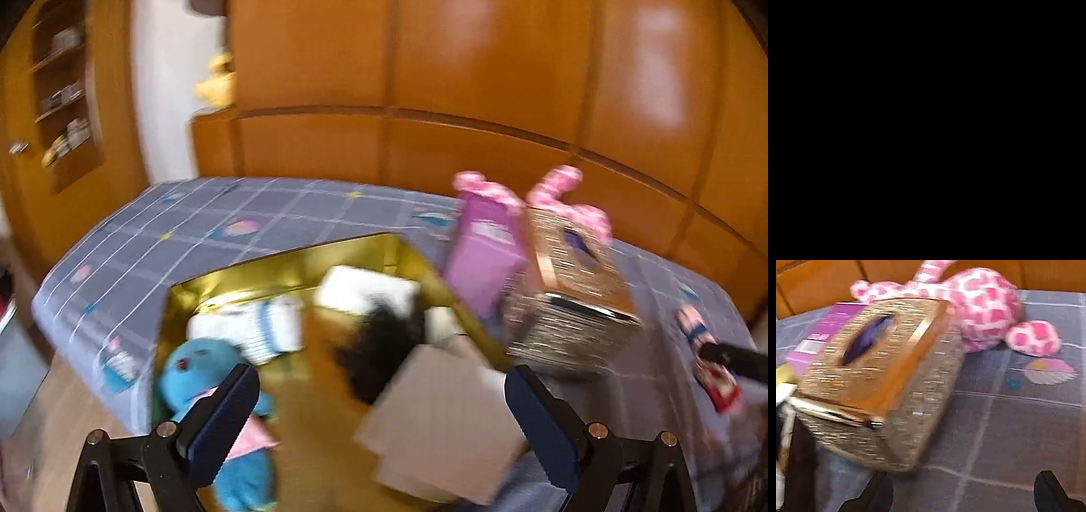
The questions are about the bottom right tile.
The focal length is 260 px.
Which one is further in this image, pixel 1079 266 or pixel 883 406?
pixel 1079 266

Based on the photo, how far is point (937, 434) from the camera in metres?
0.273

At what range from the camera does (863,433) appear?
0.639ft

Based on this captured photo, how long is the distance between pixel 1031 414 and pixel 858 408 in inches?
6.87

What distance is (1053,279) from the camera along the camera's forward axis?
438 millimetres

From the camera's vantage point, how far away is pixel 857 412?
0.187 meters

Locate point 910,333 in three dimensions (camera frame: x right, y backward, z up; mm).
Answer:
(-19, -232, 47)

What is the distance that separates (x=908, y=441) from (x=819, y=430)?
88 millimetres

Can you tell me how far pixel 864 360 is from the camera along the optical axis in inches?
8.56

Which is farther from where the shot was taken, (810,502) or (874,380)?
(810,502)

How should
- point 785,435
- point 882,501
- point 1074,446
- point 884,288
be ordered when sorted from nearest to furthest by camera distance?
1. point 882,501
2. point 1074,446
3. point 785,435
4. point 884,288

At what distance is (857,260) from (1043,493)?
64.0 cm

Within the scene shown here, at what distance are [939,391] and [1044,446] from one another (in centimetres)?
11.5

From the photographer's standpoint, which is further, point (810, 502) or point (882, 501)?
point (810, 502)

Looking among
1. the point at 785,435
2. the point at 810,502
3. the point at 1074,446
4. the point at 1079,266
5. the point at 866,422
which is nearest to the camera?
the point at 866,422

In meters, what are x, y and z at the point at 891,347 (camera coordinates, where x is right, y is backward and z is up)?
(-0.034, -0.222, 0.032)

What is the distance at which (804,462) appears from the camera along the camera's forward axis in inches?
10.51

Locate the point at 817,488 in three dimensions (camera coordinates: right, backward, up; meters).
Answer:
(-0.131, -0.261, -0.111)

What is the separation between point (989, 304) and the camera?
272 millimetres

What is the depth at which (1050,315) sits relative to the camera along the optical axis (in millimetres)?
371

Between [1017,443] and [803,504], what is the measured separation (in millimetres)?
229

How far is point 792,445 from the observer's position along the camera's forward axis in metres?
0.257

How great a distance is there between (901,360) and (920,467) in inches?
4.22
